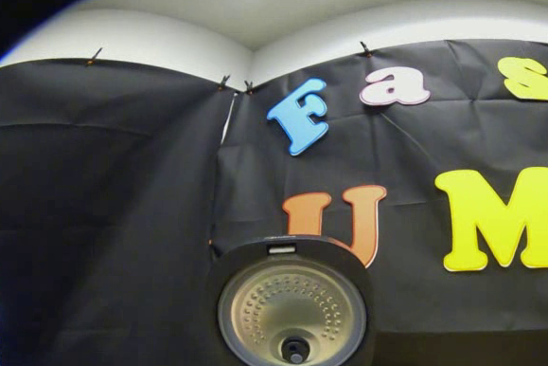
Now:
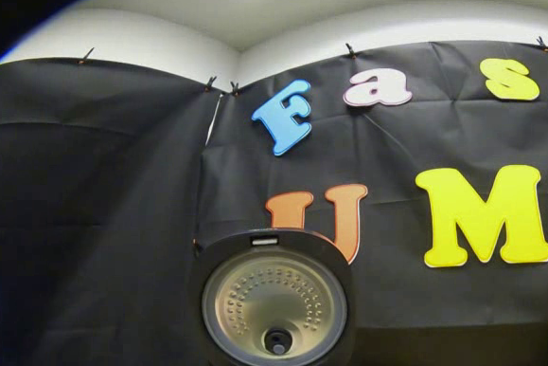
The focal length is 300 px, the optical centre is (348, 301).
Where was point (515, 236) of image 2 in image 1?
[536, 240]
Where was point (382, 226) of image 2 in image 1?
[401, 228]
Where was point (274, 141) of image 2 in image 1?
[290, 141]
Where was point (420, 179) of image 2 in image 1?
[440, 181]
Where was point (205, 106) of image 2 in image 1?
[219, 105]
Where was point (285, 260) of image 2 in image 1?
[302, 268]
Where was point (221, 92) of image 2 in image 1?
[236, 91]
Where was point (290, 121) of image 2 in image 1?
[306, 121]
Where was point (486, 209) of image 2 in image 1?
[507, 212]
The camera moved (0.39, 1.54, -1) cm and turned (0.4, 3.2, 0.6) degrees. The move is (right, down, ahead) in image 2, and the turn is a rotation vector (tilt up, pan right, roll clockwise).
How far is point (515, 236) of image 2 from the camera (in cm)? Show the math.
Match in image 1: (536, 240)
Lens distortion: too large to triangulate
Depth by eye ≈ 64.0 cm
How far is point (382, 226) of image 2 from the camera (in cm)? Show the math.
Match in image 1: (401, 228)
Lens distortion: too large to triangulate
Depth by eye ≈ 75.9 cm
